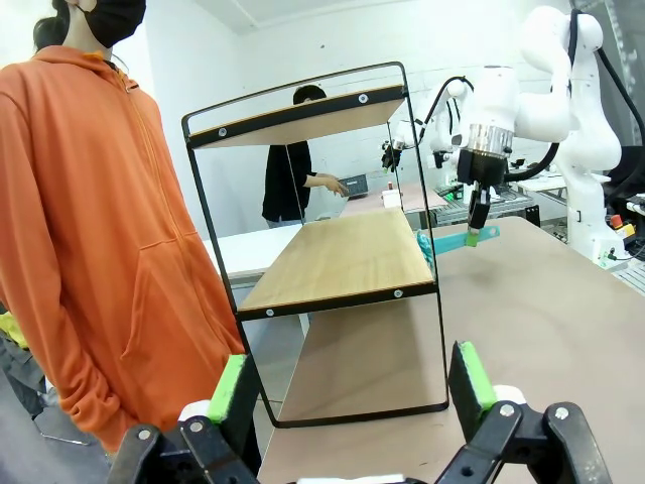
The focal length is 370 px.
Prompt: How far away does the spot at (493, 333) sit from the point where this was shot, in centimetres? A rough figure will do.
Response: 49 centimetres

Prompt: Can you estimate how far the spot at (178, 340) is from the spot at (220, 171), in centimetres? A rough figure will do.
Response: 227 centimetres

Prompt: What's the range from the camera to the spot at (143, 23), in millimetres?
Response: 1643 millimetres

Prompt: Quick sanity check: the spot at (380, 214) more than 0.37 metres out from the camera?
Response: yes

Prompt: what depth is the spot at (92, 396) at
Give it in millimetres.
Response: 392 millimetres

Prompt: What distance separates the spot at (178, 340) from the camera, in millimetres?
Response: 519 millimetres

